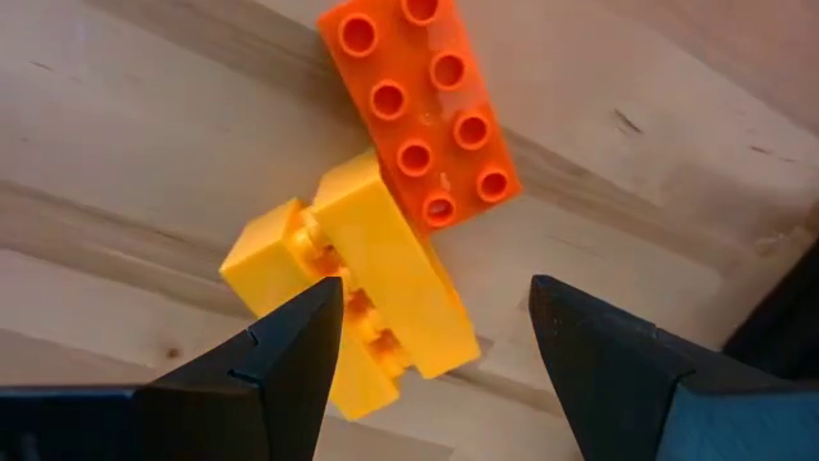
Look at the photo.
> To land on the yellow block at (365,288), should the orange-red block at (426,109) move up or down on screen?
(A) down
(B) up
A
> With the gripper held fixed, is a leftward move what the yellow block at (365,288) needs to line up with it?
(A) No
(B) Yes
A
